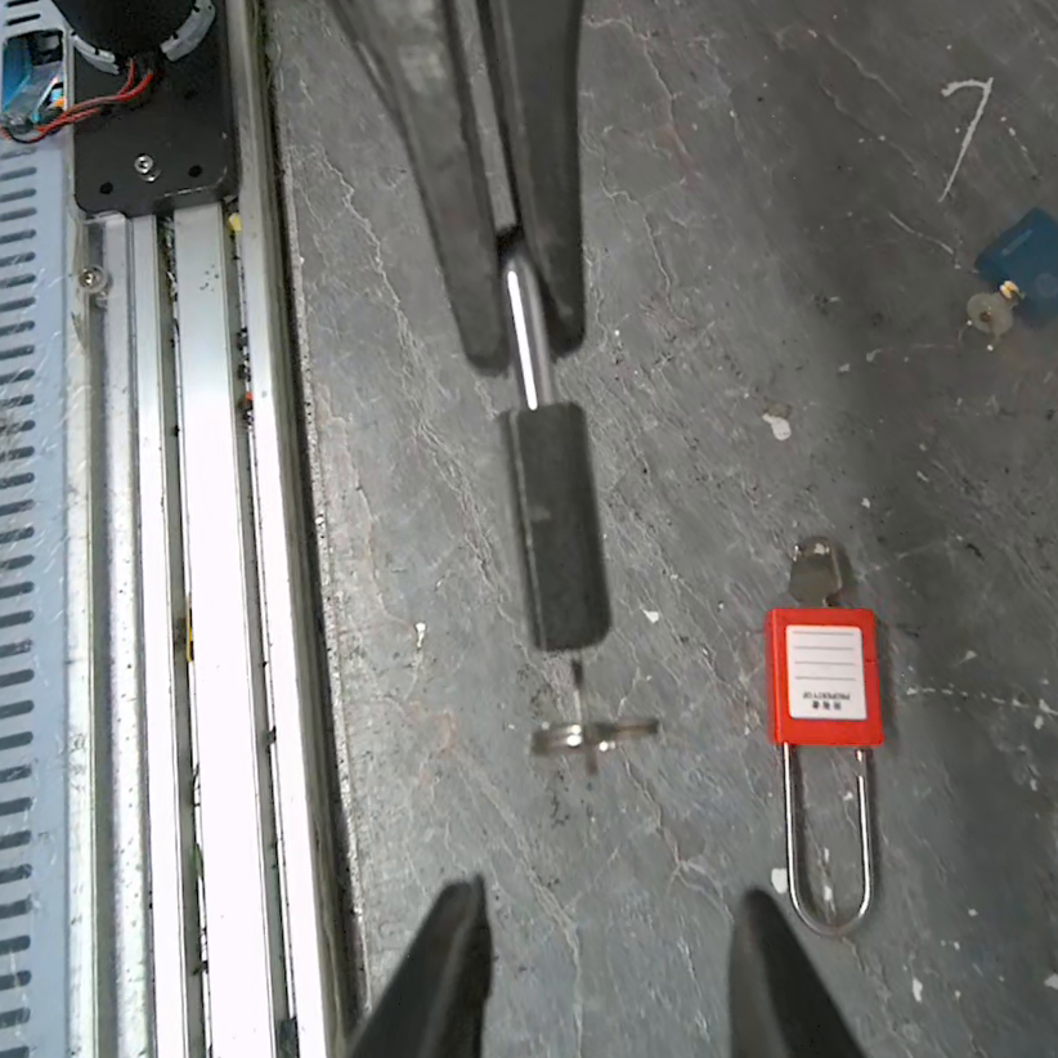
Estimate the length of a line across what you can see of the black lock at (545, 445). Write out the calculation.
True size ~ 4.7 cm
Edge pixels: (519, 251), (573, 651)
Size in pixels = sqrt((573 - 519)**2 + (651 - 251)**2) = 404 px
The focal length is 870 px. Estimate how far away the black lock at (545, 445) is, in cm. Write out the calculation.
Distance from the camera = focal length * true size / size in pixels = 870 * 4.7 / 404 = 10.1 cm
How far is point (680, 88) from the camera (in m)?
0.414
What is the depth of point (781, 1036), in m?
0.077
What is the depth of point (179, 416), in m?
0.373
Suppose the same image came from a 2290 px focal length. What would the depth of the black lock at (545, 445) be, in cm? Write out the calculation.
Distance from the camera = focal length * true size / size in pixels = 2290 * 4.7 / 404 = 26.6 cm
